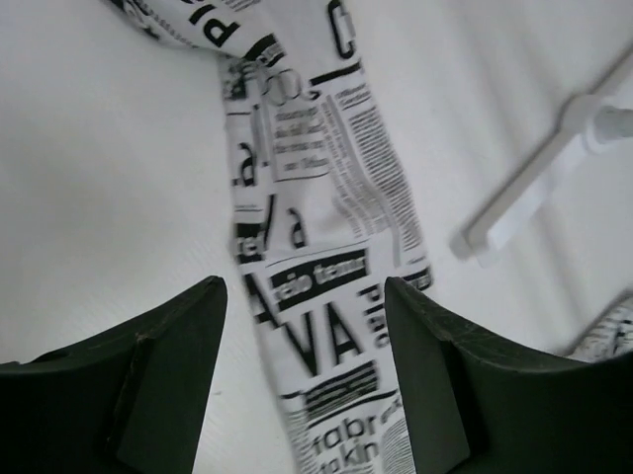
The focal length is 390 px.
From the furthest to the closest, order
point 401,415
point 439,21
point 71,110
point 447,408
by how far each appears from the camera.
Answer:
1. point 401,415
2. point 439,21
3. point 71,110
4. point 447,408

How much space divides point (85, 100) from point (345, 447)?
35.0 centimetres

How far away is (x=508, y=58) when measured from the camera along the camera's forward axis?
34.3 centimetres

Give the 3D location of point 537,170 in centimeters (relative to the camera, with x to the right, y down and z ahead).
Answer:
(20.5, -6.8, 36.1)

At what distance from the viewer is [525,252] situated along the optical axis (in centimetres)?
39.8

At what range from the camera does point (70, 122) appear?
0.236 metres

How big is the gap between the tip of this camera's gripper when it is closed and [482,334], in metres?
0.075

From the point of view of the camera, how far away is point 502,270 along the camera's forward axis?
391 millimetres

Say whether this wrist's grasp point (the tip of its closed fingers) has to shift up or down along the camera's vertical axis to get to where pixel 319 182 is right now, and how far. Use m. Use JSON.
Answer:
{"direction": "up", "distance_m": 0.063}

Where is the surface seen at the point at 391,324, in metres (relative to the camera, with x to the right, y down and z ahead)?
(0.025, 0.029, 0.136)

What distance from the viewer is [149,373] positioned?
8.3 cm

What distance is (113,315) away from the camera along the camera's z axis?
0.872 ft

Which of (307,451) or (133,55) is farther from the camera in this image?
(307,451)

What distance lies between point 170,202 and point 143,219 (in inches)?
0.82

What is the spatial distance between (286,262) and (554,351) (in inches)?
13.75

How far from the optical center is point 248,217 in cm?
28.7

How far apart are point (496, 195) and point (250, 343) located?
263 mm

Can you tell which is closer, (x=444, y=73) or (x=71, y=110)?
(x=71, y=110)

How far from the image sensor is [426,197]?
13.38 inches

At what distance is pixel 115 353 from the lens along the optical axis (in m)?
0.076

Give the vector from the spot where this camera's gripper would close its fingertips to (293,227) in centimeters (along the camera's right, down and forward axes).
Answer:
(-1.4, -2.8, 15.2)

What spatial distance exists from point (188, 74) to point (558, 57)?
339 millimetres

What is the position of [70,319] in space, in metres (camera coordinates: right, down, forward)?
(-0.166, 0.051, 0.256)

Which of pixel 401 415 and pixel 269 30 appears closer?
pixel 269 30

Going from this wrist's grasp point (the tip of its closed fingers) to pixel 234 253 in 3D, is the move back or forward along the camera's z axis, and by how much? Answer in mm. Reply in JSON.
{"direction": "forward", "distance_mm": 139}

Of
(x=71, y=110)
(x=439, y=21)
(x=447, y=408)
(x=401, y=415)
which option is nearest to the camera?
(x=447, y=408)

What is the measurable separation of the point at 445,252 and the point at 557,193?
0.149 metres
